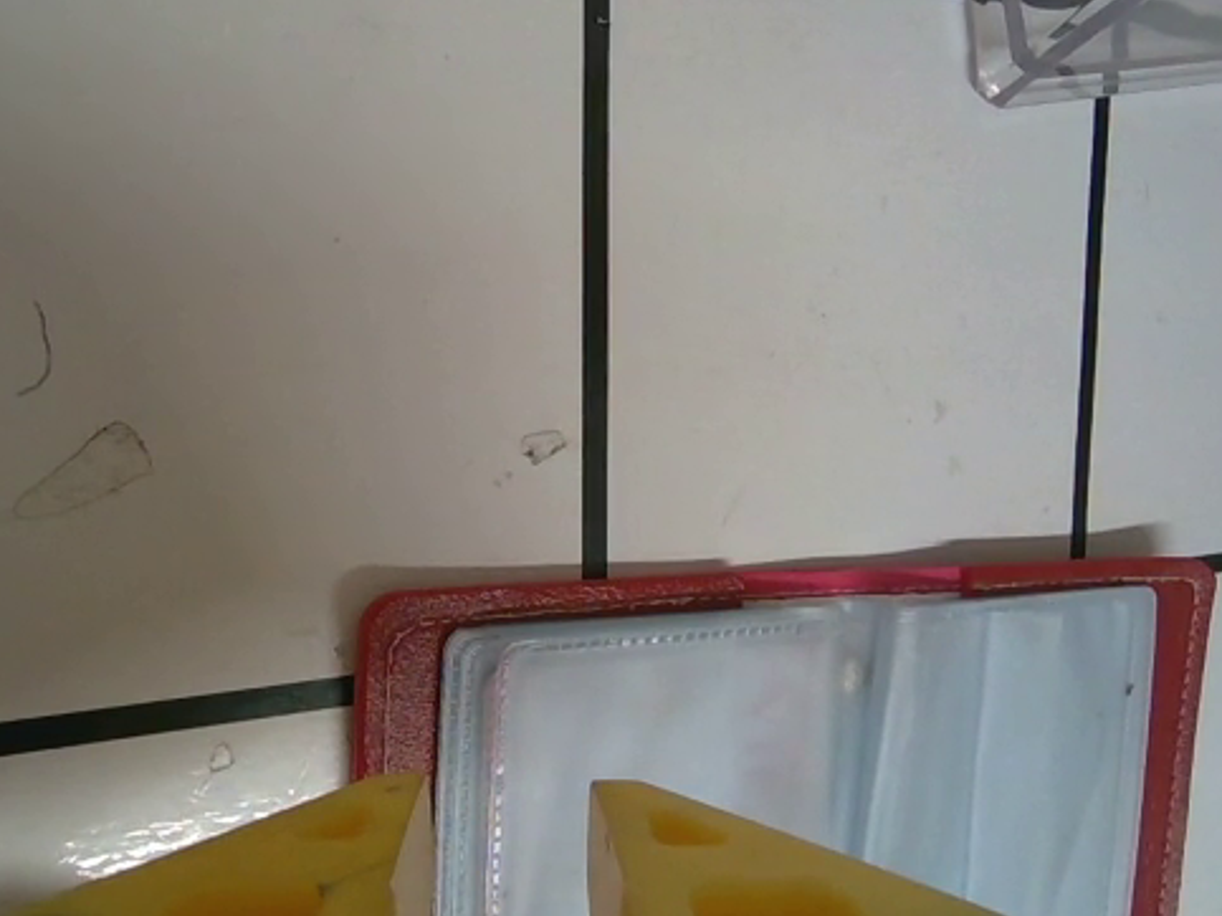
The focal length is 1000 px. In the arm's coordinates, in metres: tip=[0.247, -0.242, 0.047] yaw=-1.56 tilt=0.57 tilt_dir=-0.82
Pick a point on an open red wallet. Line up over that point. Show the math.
Open red wallet: pixel (805, 709)
Spot straight below the gripper: (380, 704)
Gap right in the picture ~ 0.066 m
Gap up in the picture ~ -0.009 m
Picture right, in the arm's axes = (cos(yaw), sin(yaw)) = (cos(-1.56), sin(-1.56)) = (0.011, -1.000)
Picture up, in the arm's axes = (-sin(yaw), cos(yaw)) = (1.000, 0.011)
Move = gap right * picture right + gap up * picture up = 0.066 * (0.011, -1.000) + (-0.009) * (1.000, 0.011) = (-0.008, -0.066) m
Goal = tip + move = (0.247, -0.242) + (-0.008, -0.066) = (0.239, -0.308) m
Distance to move = sqrt((-0.008)**2 + (-0.066)**2) = 0.066 m
Lined up already (within 0.02 m)? 0.066 >= 0.02, so no
